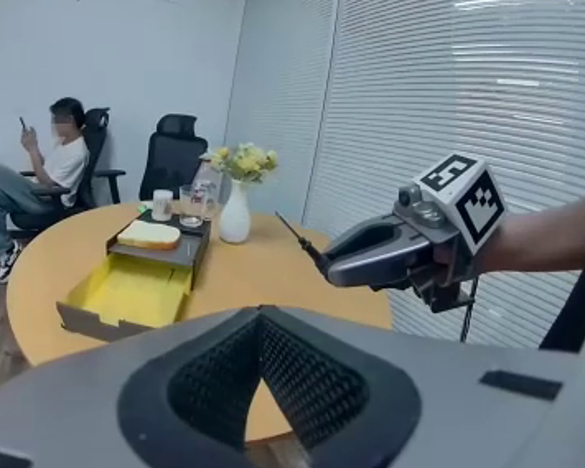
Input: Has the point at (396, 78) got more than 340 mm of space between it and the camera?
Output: yes
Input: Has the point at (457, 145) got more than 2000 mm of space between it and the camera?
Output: no
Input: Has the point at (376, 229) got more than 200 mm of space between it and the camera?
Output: yes
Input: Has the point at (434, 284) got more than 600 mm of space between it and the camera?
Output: no
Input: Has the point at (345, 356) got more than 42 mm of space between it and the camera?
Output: yes
